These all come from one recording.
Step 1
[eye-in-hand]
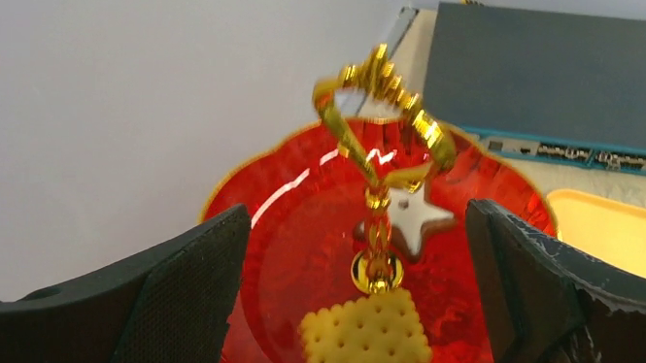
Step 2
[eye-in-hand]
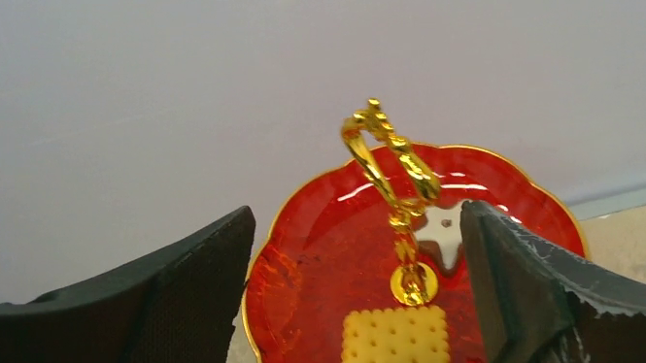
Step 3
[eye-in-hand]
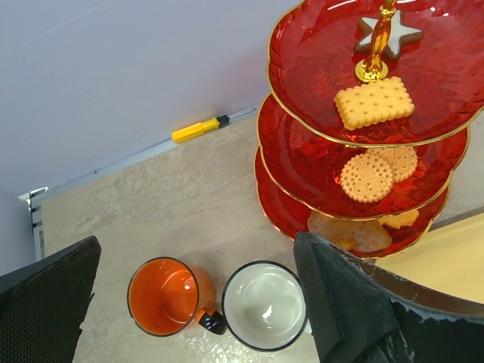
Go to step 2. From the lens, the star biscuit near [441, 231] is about 218 mm away.
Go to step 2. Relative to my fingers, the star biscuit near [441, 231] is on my right.
